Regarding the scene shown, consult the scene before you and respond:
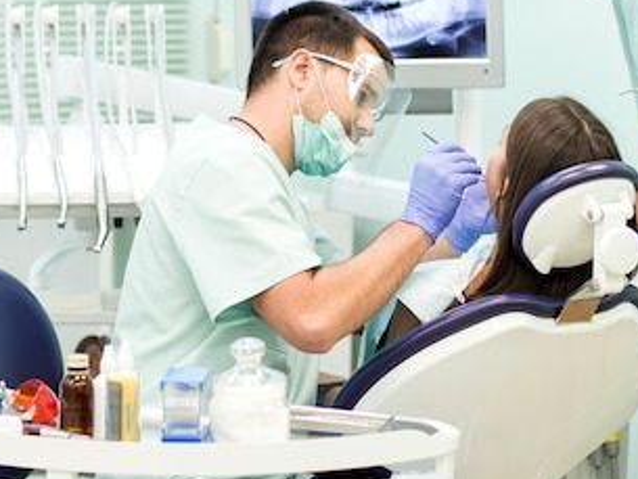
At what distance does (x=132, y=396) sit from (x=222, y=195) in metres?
0.35

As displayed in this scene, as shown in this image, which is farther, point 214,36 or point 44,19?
point 214,36

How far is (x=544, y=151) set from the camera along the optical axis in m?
2.18

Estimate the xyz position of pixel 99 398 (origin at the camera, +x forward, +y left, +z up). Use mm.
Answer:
(1803, 219, -158)

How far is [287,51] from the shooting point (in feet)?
7.13

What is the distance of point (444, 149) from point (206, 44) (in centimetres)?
247

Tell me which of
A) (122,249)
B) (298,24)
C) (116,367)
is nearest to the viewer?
(116,367)

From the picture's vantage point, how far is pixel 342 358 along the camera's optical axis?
139 inches

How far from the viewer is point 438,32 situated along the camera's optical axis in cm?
290

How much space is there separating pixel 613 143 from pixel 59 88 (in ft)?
4.66

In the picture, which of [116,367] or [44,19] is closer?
[116,367]

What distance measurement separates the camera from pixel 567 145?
7.13ft

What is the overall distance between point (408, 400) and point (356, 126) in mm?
350

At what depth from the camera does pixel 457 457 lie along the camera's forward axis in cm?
208

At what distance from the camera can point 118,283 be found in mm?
4090

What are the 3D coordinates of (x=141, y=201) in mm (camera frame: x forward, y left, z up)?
(2773, 274, 58)

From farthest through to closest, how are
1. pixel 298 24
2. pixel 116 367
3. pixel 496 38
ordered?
pixel 496 38 > pixel 298 24 > pixel 116 367

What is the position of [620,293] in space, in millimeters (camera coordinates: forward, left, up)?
(2124, -357, -64)

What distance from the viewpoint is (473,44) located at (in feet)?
9.51

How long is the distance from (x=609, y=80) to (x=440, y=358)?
4.96 ft

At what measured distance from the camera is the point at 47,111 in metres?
2.89

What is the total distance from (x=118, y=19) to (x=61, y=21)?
166cm

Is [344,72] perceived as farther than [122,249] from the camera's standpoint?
No
